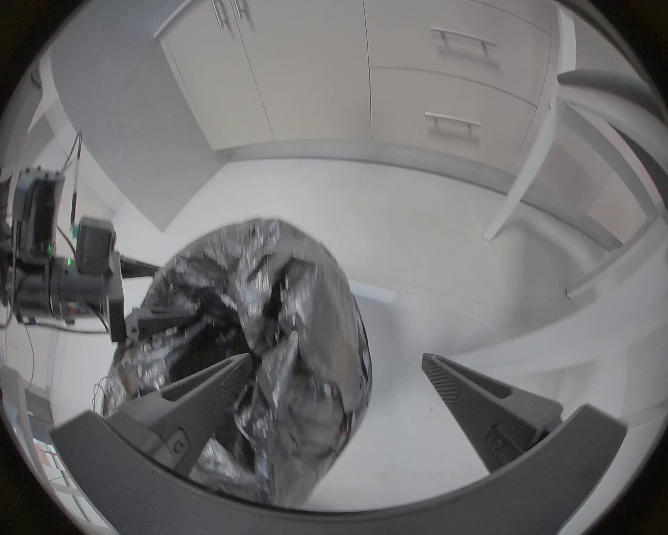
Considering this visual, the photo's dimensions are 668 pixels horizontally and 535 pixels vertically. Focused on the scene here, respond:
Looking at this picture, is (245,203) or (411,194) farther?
(245,203)

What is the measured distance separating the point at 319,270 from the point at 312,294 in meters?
0.016

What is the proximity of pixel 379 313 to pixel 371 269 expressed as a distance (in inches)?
3.99

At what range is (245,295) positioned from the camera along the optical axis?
0.384ft

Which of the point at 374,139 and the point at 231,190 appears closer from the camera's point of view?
the point at 374,139

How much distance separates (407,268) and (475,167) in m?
0.458

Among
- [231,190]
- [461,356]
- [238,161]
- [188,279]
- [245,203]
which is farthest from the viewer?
[238,161]

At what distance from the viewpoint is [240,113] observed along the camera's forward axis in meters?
0.512

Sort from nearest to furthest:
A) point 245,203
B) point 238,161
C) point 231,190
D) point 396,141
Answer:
point 396,141
point 245,203
point 231,190
point 238,161

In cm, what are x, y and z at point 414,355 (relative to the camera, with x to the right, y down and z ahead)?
(15.3, 16.5, 30.3)

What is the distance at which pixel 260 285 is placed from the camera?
11.5 cm

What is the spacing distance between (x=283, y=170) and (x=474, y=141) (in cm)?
68.4

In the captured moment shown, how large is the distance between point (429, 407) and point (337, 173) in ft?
2.325

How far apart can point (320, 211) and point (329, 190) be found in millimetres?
100

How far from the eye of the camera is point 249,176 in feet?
2.289

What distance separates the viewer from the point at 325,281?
0.361 ft

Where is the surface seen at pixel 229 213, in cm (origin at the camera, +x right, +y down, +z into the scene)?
(-38.1, -19.7, 58.5)

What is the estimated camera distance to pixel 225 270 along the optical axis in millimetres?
165

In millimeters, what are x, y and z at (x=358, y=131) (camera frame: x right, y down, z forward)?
(78, -432, 485)

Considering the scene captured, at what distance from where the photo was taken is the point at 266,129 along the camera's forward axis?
56.2 cm

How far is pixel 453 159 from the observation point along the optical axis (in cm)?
47.1

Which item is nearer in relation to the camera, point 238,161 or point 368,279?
point 368,279

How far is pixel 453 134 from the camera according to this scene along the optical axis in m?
0.377
